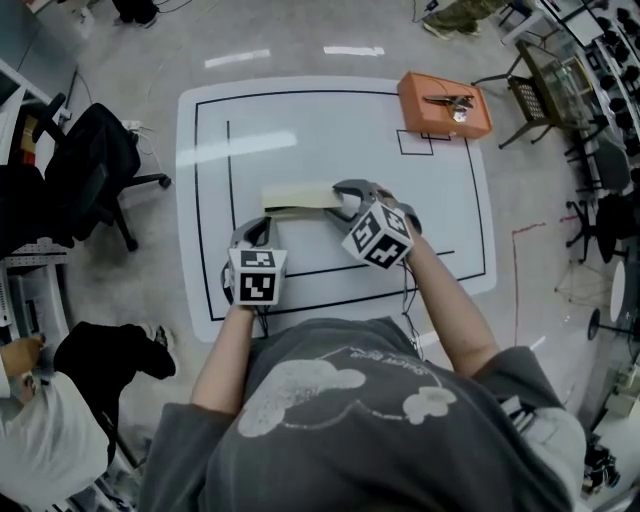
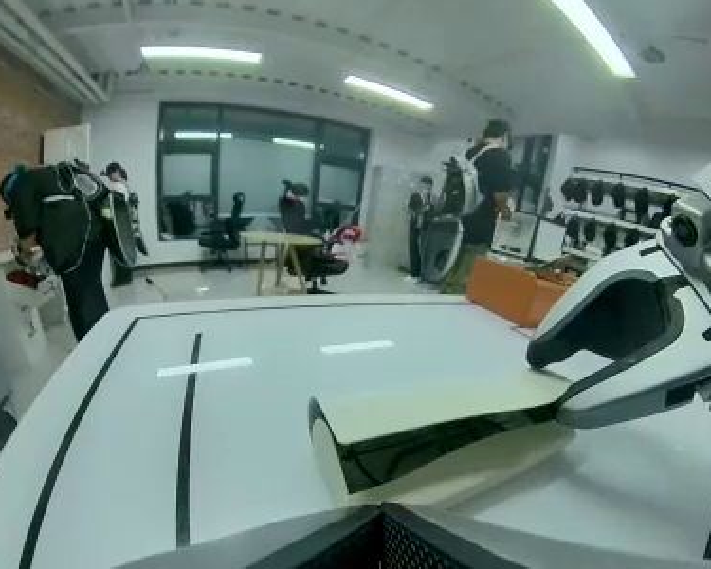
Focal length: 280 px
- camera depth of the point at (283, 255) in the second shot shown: 2.46 m.
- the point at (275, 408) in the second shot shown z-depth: 0.17 m.
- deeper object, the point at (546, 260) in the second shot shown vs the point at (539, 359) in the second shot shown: The point at (546, 260) in the second shot shown.
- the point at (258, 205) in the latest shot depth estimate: 4.82 m.
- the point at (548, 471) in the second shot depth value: 0.13 m.
